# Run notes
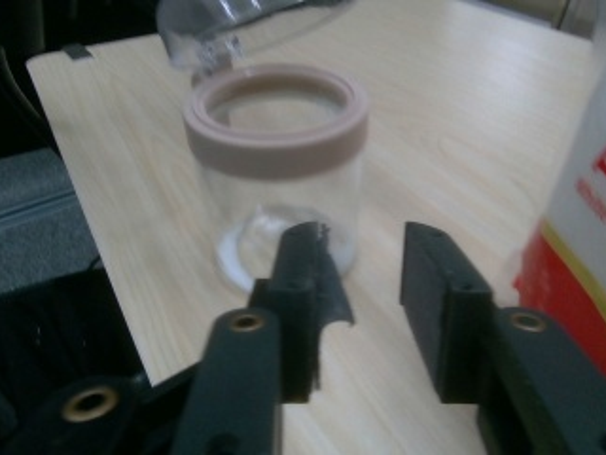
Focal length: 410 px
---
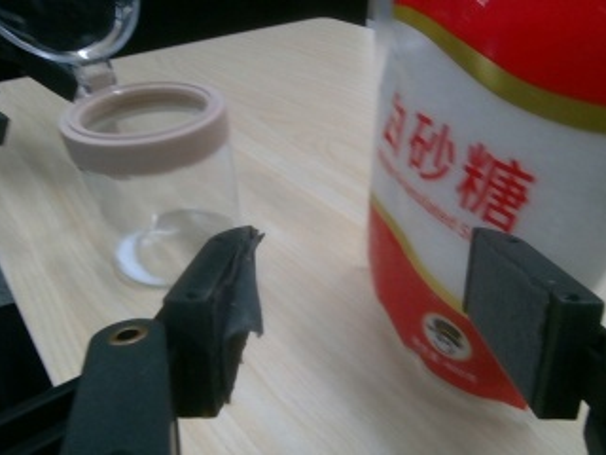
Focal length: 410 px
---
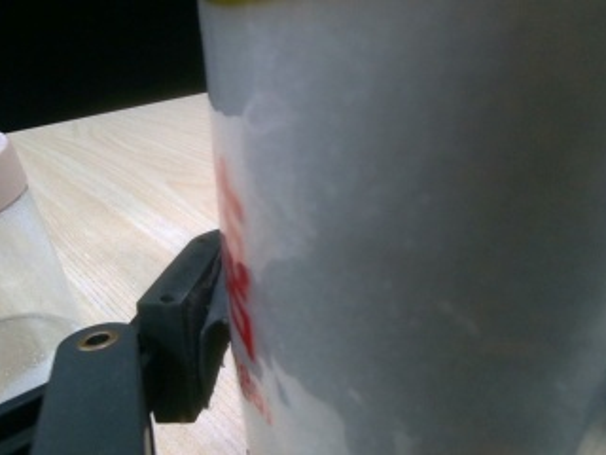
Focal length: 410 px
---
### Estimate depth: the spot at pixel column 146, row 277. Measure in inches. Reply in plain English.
I'd estimate 9.2 inches.

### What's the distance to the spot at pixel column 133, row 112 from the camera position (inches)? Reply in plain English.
The camera is 21.7 inches from the spot at pixel column 133, row 112.

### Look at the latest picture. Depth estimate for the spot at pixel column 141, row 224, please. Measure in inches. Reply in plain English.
Close to 11.2 inches.

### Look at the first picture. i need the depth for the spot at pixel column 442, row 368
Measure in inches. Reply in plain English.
It's roughly 2.9 inches from the lens.

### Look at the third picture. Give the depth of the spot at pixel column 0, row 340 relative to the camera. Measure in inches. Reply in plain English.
Approximately 5.7 inches.

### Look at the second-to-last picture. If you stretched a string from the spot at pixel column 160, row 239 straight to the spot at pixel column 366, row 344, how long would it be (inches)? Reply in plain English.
Around 4.7 inches, point to point.

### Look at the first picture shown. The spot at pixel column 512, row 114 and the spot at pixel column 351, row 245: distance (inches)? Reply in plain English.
Around 9.5 inches.

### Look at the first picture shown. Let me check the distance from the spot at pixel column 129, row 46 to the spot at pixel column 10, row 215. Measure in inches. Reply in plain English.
Around 42.4 inches, point to point.

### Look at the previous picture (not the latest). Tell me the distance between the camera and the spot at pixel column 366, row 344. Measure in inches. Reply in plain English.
8.1 inches.

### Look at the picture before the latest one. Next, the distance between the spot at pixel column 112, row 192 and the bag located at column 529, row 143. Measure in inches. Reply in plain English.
It's about 7.0 inches.

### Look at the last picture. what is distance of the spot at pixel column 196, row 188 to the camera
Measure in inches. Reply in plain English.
Around 13.1 inches.

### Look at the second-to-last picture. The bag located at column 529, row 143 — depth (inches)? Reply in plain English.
Around 4.3 inches.

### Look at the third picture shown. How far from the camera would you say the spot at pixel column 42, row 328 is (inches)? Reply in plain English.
Around 6.2 inches.

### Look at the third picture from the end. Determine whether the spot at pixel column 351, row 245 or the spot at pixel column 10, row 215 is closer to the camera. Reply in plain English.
The spot at pixel column 351, row 245 is nearer the lens.

